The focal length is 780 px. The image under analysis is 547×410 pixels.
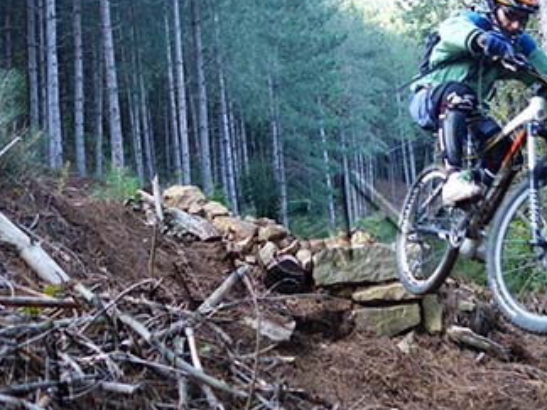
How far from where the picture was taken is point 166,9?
23159mm

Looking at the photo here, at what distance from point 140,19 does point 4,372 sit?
21.3 metres

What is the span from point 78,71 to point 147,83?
25.5 feet

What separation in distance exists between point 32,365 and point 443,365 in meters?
3.11

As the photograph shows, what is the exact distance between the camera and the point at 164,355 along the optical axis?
12.1ft

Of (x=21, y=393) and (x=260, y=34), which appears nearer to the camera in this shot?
(x=21, y=393)

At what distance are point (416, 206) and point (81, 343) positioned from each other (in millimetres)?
2331

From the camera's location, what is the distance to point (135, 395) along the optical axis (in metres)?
3.65

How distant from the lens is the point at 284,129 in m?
31.4

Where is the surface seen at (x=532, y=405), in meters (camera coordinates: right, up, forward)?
(1.76, -1.37, 5.16)

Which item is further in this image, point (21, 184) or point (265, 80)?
point (265, 80)

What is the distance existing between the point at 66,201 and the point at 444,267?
437 cm

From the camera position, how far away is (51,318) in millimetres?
3629

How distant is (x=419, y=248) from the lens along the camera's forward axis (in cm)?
499

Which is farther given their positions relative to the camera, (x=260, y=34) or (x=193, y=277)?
(x=260, y=34)

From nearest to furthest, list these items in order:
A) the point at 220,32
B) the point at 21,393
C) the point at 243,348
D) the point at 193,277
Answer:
1. the point at 21,393
2. the point at 243,348
3. the point at 193,277
4. the point at 220,32

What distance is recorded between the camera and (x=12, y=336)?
11.8ft

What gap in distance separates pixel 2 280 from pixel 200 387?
1309mm

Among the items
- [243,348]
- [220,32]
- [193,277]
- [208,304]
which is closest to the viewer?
[208,304]

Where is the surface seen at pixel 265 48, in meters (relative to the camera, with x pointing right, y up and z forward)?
(-0.23, 5.32, 26.82)

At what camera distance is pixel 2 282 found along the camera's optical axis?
440cm

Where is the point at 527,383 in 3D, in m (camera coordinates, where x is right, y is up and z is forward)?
(1.84, -1.30, 5.51)

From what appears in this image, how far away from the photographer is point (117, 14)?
930 inches
